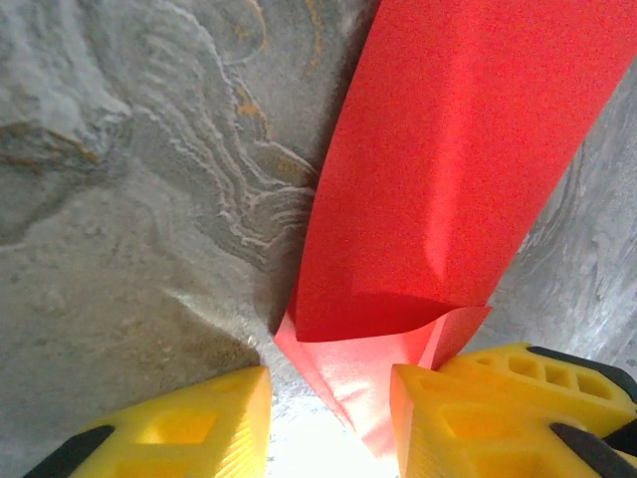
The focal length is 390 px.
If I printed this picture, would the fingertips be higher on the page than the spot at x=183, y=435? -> yes
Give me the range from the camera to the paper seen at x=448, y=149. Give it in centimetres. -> 8.9 cm
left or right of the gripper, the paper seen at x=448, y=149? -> right
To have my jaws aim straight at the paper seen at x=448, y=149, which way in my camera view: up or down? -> up
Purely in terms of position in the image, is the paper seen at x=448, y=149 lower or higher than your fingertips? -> higher
